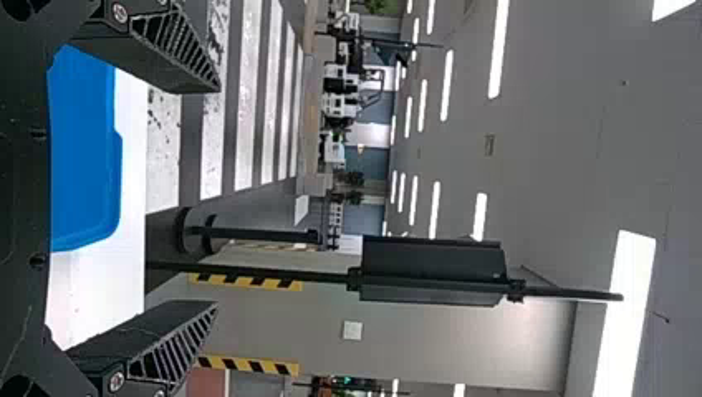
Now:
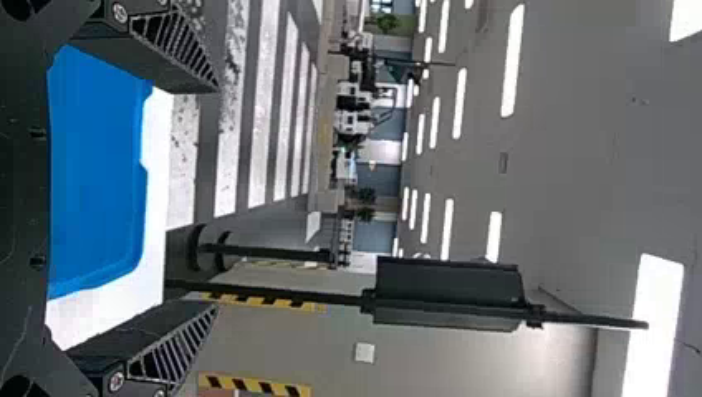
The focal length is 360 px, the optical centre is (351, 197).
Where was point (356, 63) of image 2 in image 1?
[343, 45]
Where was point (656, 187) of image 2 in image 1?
[634, 166]
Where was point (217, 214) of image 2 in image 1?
[203, 196]
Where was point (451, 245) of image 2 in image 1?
[438, 227]
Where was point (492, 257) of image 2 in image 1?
[477, 236]
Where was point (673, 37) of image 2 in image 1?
[655, 15]
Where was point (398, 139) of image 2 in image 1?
[386, 123]
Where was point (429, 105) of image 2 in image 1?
[417, 87]
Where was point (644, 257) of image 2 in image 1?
[622, 233]
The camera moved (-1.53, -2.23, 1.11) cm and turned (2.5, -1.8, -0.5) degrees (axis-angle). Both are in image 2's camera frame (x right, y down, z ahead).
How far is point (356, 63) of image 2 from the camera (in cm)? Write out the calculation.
Match in image 1: (343, 45)
Lens distortion: small
Without the rotation = (343, 45) rotated by (-2.5, 1.8, 0.5) degrees = (356, 63)
Parallax in x = 356 - 356 = 0 px, too small to triangulate
Depth by eye ≈ 941.8 cm
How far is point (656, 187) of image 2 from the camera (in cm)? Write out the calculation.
Match in image 1: (634, 166)
Lens distortion: small
Without the rotation = (634, 166) rotated by (-2.5, 1.8, 0.5) degrees = (652, 184)
Parallax in x = 652 - 656 = -4 px, too small to triangulate
Depth by eye ≈ 200.2 cm
